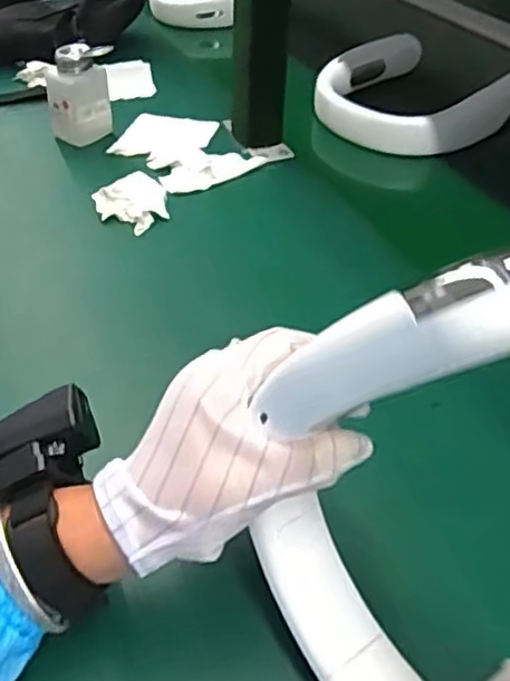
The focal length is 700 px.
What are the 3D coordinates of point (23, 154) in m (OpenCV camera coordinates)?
(-0.246, -0.197, 0.700)

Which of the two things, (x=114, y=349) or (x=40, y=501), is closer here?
(x=40, y=501)

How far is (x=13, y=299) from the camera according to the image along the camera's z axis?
570 millimetres

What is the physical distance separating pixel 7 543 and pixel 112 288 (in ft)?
0.97

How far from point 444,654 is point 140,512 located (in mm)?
173

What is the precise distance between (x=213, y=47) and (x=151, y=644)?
89.2cm

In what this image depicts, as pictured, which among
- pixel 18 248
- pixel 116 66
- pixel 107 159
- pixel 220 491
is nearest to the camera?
pixel 220 491

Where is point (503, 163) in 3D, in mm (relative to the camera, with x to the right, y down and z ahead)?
(481, -365, 1474)

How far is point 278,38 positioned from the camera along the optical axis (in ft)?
2.24

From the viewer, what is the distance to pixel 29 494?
1.134 feet

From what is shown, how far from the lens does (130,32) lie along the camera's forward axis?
959mm

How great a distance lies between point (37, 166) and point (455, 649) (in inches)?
20.70

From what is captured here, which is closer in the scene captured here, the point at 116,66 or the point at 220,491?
the point at 220,491

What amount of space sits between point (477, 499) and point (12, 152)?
531 millimetres

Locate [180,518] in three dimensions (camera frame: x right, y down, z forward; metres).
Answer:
(-0.035, 0.072, 0.321)

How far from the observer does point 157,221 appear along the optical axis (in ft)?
2.09

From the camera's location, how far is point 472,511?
0.47 m

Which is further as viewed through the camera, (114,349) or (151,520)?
(114,349)

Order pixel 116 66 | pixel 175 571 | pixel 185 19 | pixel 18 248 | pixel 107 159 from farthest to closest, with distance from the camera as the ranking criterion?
pixel 185 19
pixel 116 66
pixel 107 159
pixel 18 248
pixel 175 571

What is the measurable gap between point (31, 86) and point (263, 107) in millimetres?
340

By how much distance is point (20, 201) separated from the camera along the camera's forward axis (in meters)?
0.63

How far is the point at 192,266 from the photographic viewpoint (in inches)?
24.76

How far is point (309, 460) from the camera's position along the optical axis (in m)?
0.33
